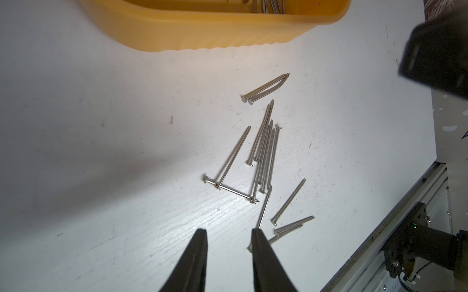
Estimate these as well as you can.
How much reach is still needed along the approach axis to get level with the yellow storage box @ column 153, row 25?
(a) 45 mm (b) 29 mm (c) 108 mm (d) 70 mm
(a)
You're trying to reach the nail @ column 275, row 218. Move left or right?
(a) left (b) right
(b)
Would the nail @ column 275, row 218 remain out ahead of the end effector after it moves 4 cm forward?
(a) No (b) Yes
(b)
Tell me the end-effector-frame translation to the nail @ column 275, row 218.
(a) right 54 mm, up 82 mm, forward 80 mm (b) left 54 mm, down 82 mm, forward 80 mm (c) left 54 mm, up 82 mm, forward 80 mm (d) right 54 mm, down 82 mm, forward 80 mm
(d)
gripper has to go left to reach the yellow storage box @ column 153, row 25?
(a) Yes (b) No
(a)
